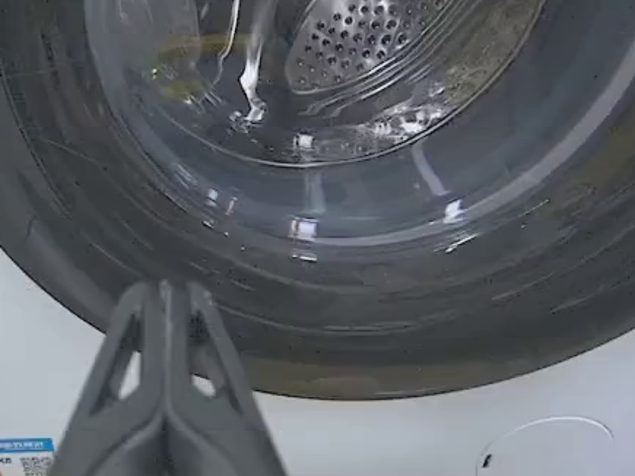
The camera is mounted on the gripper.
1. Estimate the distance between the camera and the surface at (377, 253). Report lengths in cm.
About 48.6 centimeters.
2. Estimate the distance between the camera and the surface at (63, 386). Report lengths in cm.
About 52.4 centimeters.
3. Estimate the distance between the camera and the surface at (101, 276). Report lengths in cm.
About 43.2 centimeters.
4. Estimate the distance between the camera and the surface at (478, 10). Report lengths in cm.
About 46.4 centimeters.
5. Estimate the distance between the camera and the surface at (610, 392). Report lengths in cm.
About 60.7 centimeters.
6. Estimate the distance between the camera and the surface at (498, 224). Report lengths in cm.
About 46.6 centimeters.
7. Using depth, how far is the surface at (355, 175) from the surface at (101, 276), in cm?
About 19.0 centimeters.
